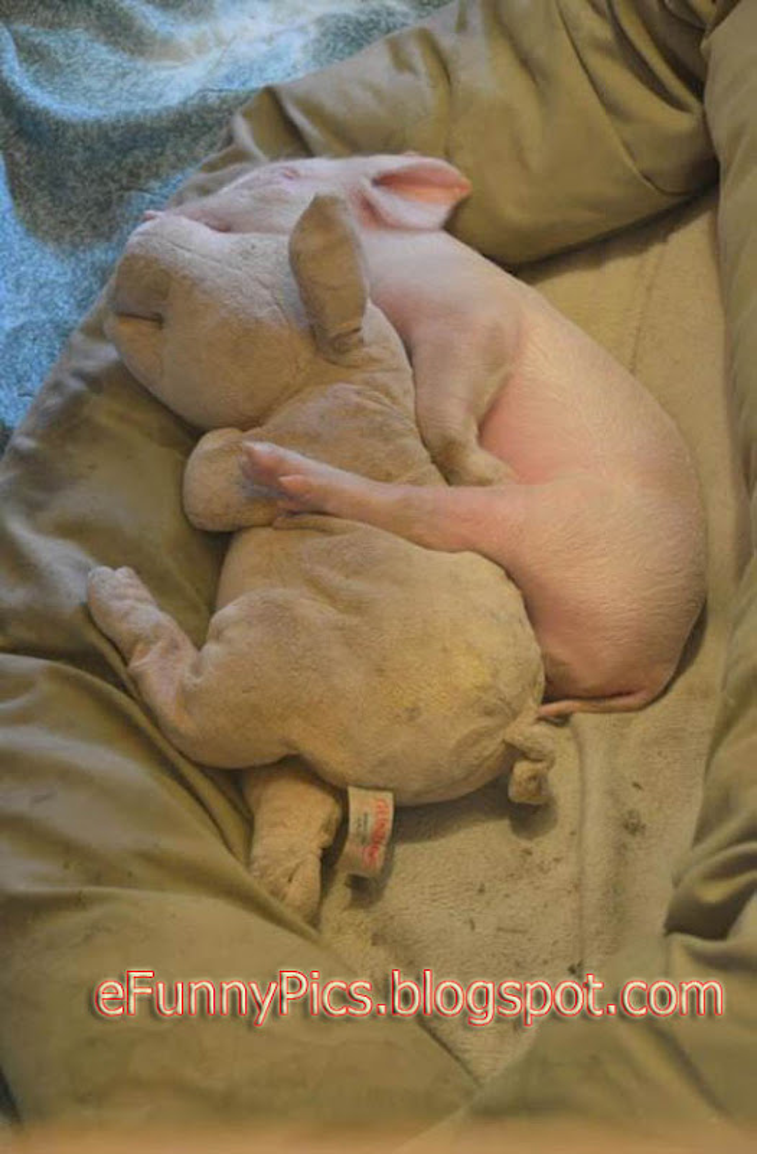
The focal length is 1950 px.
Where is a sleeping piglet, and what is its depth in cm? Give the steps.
Pixel: (506, 436)
Edges: (307, 159), (675, 665)
Size in the image = sqrt((675 - 307)^2 + (665 - 159)^2) = 626 px
Actual size ≈ 29.4 cm
Distance from the camera = focal length * actual size / size in the image = 1950 * 29.4 / 626 = 91.6 cm
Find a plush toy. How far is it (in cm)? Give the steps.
Pixel: (313, 583)
Edges: (204, 225), (371, 866)
Size in the image = sqrt((371 - 204)^2 + (866 - 225)^2) = 662 px
Actual size ≈ 29.1 cm
Distance from the camera = focal length * actual size / size in the image = 1950 * 29.1 / 662 = 85.7 cm
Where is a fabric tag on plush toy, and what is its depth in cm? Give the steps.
Pixel: (366, 831)
Edges: (361, 876), (374, 789)
Size in the image = sqrt((374 - 361)^2 + (876 - 789)^2) = 88 px
Actual size ≈ 3.7 cm
Distance from the camera = focal length * actual size / size in the image = 1950 * 3.7 / 88 = 82.0 cm
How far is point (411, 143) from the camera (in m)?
1.062
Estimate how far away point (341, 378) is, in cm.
91.1
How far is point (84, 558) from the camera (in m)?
0.915
